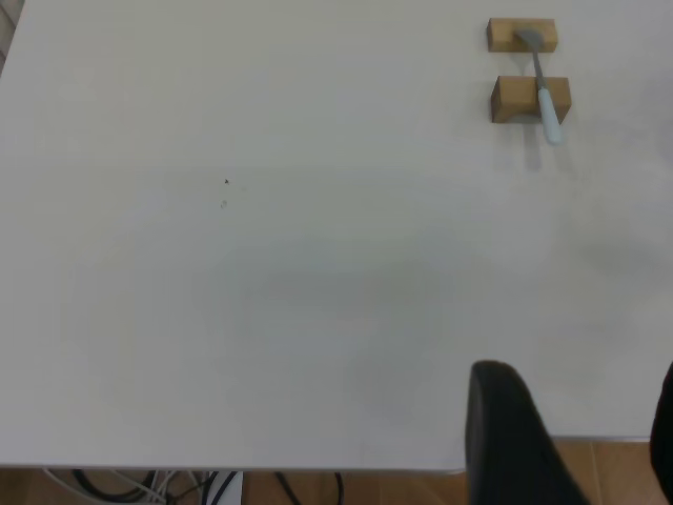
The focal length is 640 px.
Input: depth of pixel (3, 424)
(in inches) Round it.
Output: 18 in.
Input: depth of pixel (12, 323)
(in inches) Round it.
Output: 19 in.
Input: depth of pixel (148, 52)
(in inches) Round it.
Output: 24 in.
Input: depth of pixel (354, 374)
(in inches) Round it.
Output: 19 in.
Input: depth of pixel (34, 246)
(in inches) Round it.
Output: 20 in.
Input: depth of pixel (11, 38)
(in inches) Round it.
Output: 26 in.
